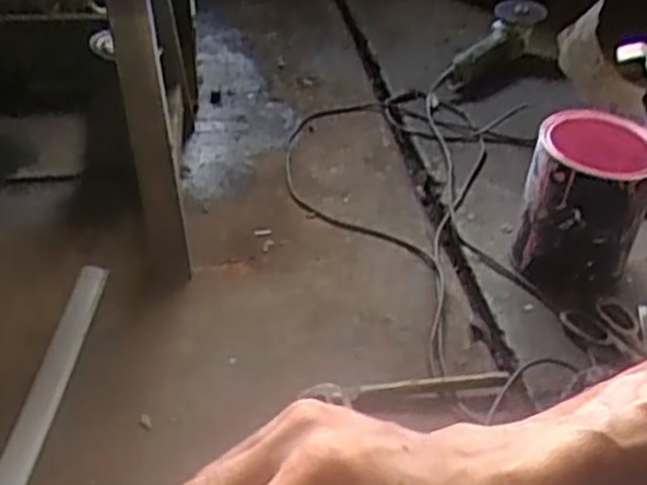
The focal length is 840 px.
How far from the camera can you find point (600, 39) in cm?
137.4

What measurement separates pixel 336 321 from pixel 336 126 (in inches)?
18.71

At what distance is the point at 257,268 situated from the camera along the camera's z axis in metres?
1.127

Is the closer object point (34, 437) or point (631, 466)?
point (631, 466)

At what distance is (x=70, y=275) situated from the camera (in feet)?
3.573

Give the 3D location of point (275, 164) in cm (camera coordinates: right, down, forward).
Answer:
(-7.5, -12.4, 133.9)

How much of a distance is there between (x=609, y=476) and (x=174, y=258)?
81.7cm

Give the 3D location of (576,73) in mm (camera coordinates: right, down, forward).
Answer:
(411, -274, 1355)

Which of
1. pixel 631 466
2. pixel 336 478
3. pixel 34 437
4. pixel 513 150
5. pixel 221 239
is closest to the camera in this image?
pixel 336 478

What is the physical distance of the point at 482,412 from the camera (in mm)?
960

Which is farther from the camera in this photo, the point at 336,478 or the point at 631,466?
the point at 631,466

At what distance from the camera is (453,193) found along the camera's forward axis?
1.265m

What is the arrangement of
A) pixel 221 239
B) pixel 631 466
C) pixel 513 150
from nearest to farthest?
pixel 631 466, pixel 221 239, pixel 513 150

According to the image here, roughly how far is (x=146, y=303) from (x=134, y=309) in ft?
0.061

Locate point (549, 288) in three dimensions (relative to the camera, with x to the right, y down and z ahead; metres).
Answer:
(0.297, 0.061, 1.101)

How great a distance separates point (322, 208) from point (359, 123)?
23.9cm

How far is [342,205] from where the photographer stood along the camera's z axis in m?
1.279

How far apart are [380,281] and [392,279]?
0.061ft

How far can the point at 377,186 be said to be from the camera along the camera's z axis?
4.301 feet

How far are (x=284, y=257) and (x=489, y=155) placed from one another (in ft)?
1.302

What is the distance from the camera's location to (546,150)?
1027 millimetres

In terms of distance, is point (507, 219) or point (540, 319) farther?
point (507, 219)

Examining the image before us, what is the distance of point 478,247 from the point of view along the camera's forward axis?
118.8 centimetres
